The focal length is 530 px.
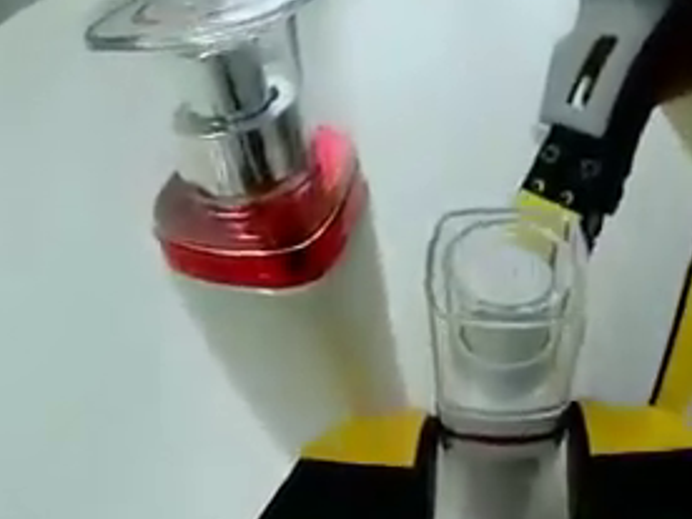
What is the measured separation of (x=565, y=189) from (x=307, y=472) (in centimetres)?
10.1

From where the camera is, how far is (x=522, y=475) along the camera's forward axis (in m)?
0.176

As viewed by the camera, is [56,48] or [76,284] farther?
[56,48]

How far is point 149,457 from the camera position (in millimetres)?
206

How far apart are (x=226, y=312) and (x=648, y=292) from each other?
0.663 feet

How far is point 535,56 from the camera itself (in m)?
0.431

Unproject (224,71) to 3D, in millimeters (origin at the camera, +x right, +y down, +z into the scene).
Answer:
(-20, -27, 77)

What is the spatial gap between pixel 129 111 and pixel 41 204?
13.6 centimetres

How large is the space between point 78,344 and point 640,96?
27.9 cm

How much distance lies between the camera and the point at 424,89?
0.405 m

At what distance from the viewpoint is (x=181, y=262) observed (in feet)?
0.323

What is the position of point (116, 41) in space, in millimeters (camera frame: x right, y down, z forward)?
(-36, -30, 70)

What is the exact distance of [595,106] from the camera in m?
0.134

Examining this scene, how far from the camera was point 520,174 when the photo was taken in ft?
1.000

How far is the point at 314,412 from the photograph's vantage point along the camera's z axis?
0.127 metres

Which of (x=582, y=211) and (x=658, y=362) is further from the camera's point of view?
(x=658, y=362)

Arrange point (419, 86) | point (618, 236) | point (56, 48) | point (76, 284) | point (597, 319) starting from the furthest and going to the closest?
point (56, 48) → point (419, 86) → point (76, 284) → point (618, 236) → point (597, 319)

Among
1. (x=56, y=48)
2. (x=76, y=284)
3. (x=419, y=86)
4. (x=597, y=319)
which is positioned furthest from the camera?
(x=56, y=48)

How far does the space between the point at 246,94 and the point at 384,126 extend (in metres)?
0.296

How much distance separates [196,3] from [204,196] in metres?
0.033

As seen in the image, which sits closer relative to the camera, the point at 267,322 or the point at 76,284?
the point at 267,322

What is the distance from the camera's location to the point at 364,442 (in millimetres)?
103

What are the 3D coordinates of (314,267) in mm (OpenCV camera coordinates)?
(-6, 1, 96)
